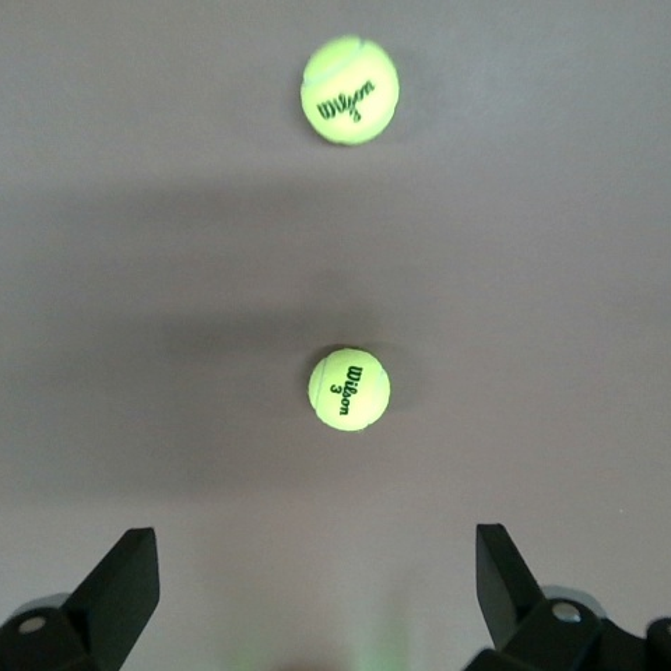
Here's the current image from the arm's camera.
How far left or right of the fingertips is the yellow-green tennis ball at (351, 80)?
0.5 inches to the right.
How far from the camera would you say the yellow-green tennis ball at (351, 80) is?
About 13.7 inches.
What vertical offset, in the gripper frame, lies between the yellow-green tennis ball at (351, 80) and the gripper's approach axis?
8.0 inches up.
